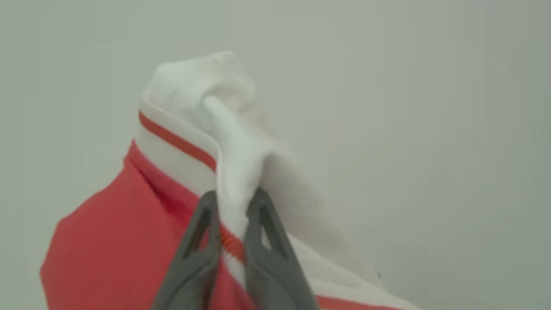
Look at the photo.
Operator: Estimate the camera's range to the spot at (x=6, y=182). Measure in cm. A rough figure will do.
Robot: Maybe 39 centimetres.
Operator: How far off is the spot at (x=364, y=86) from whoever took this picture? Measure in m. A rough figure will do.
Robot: Maybe 0.45 metres.
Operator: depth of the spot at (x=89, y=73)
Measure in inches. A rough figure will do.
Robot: Somewhere near 16 inches.
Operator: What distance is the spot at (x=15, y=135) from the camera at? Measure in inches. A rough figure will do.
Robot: Approximately 16 inches.
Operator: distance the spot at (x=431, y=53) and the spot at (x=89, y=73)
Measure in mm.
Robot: I'd say 385 millimetres.
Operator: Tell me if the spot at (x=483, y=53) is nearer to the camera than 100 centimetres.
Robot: Yes.
